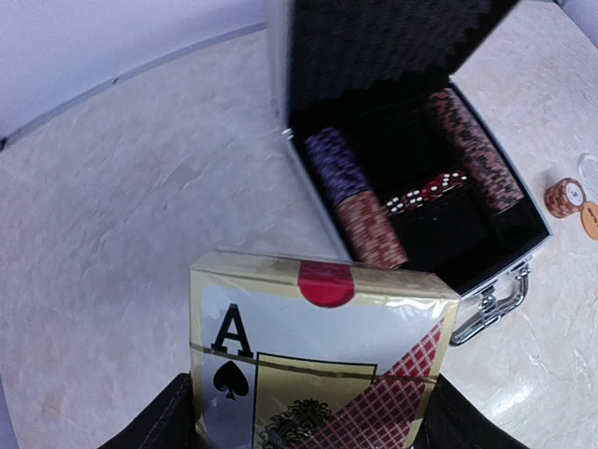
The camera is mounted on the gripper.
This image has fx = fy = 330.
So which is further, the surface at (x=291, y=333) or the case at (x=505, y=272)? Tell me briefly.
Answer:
The case at (x=505, y=272) is more distant.
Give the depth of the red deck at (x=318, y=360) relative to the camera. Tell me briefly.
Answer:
Looks like 7.3cm.
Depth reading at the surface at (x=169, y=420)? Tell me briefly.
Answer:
Depth: 6.7cm.
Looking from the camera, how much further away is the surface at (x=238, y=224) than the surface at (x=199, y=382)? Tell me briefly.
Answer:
About 24.0cm further away.
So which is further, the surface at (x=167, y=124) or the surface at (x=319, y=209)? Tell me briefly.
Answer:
Probably the surface at (x=167, y=124).
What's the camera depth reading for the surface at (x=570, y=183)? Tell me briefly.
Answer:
Approximately 27.6cm.
